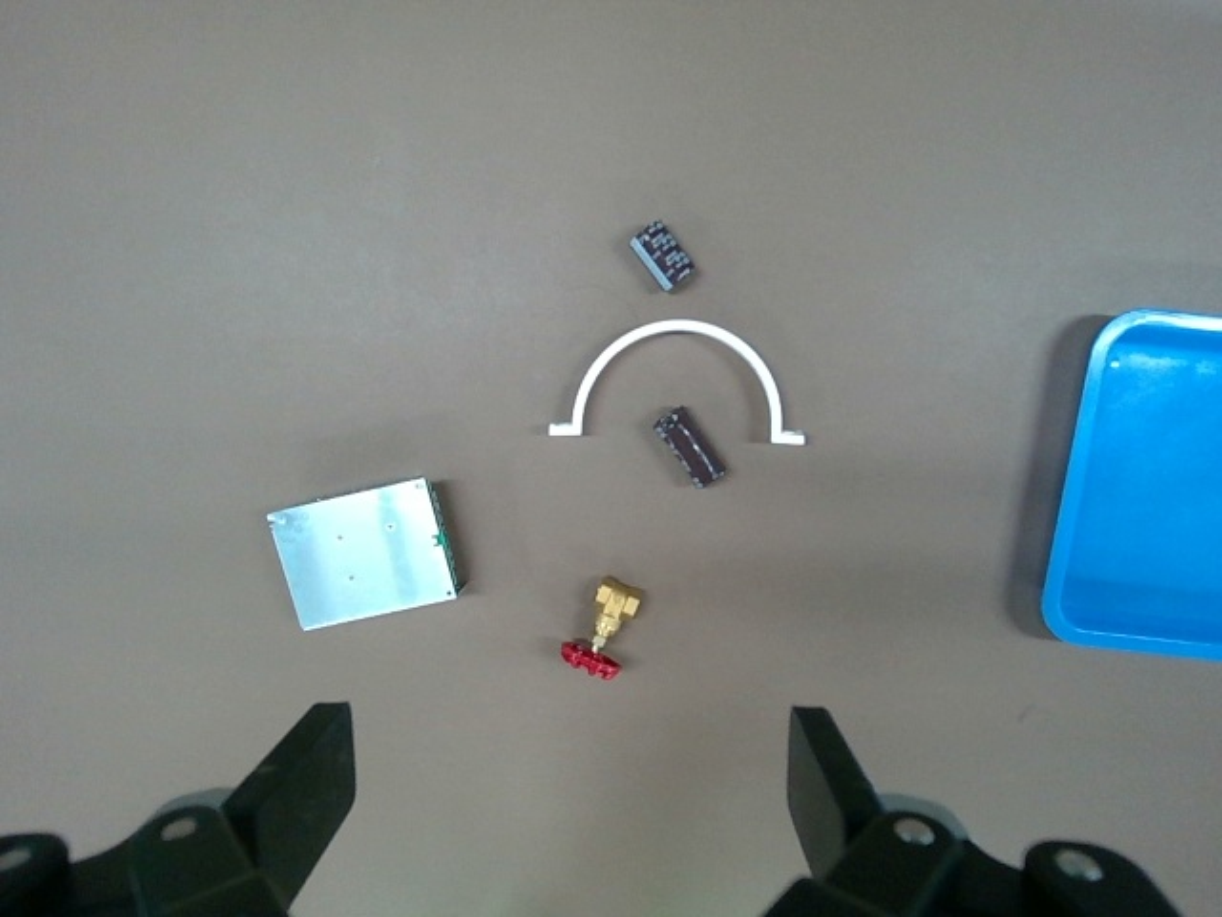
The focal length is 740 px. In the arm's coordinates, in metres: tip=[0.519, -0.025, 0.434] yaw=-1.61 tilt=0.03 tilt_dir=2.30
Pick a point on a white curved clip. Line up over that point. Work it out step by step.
White curved clip: at (676, 325)
Spot straight below the gripper: (615, 485)
Error right in the picture ≈ 0.050 m
Error up in the picture ≈ 0.125 m
Picture right, in the arm's axes = (cos(yaw), sin(yaw)) = (cos(-1.61), sin(-1.61)) = (-0.039, -0.999)
Picture up, in the arm's axes = (-sin(yaw), cos(yaw)) = (0.999, -0.039)
Move = error right · picture right + error up · picture up = 0.050 · (-0.039, -0.999) + 0.125 · (0.999, -0.039) = (0.123, -0.055) m
Target = tip + move = (0.519, -0.025) + (0.123, -0.055) = (0.642, -0.080) m
Length of the move = √(0.123² + (-0.055)²) = 0.135 m
Lined up to begin with (within 0.02 m)? 0.135 ≥ 0.02, so no
